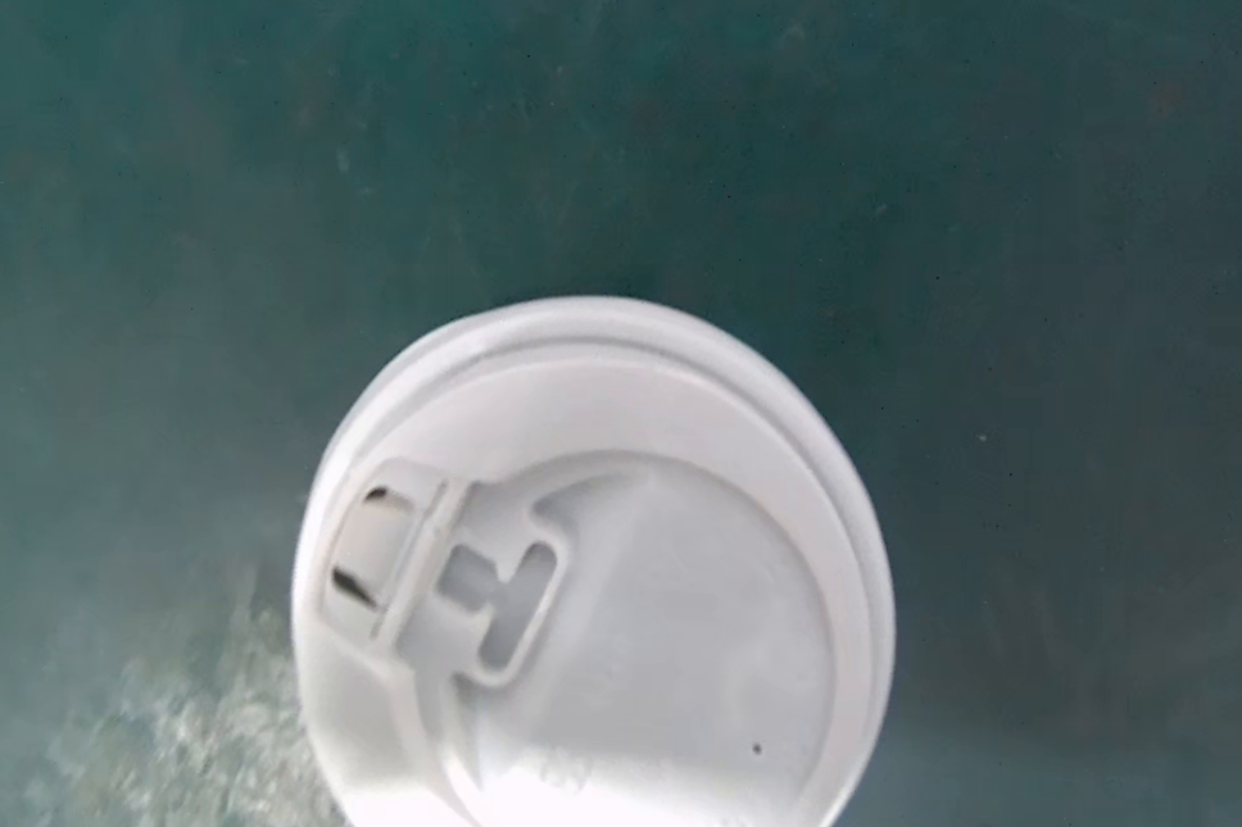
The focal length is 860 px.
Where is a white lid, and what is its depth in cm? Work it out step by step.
Pixel: (539, 623)
Opposite edges: (293, 622), (892, 622)
Span in the image = 892 - 293 = 599 px
Physical span ≈ 8.1 cm
Distance = focal length × physical span / span in the image = 860 × 8.1 / 599 = 11.6 cm
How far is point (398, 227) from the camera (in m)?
0.137
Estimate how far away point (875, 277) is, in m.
0.132
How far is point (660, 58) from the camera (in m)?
0.132
